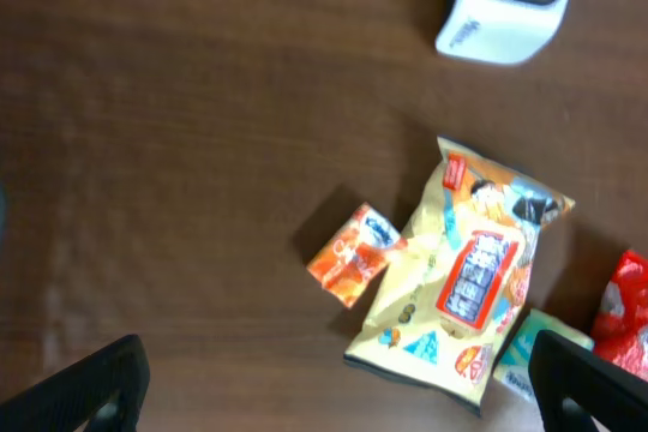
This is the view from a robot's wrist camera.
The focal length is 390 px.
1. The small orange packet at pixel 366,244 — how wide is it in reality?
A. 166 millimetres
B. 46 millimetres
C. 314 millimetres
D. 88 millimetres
B. 46 millimetres
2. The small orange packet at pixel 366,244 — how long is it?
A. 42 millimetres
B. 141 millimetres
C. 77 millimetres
C. 77 millimetres
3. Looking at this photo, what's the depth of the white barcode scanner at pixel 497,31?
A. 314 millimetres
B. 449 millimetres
A. 314 millimetres
